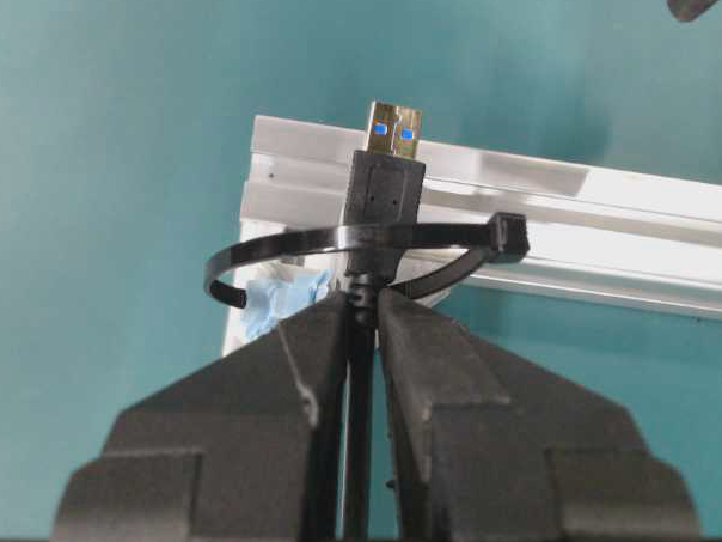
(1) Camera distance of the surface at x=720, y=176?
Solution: 22.7cm.
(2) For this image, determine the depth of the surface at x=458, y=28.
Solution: 23.2cm.
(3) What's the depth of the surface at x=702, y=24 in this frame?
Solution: 24.0cm.
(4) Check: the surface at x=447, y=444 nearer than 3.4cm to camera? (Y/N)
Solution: N.
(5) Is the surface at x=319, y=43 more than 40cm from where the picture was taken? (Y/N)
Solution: N.
